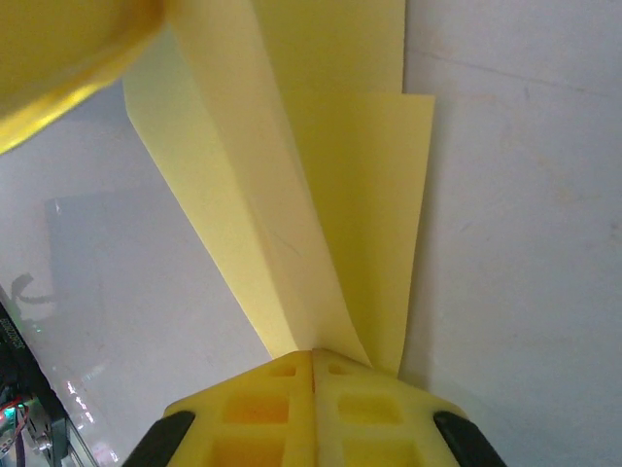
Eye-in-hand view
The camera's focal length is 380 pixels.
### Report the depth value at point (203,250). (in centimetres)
Roughly 11.8 cm

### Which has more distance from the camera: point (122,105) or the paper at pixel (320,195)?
Point (122,105)

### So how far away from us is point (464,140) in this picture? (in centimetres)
Roughly 6.2 cm

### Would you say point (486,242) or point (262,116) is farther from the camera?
Point (262,116)

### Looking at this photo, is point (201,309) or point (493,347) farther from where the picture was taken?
Point (201,309)

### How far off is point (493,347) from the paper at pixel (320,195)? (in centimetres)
Roughly 4.4 cm

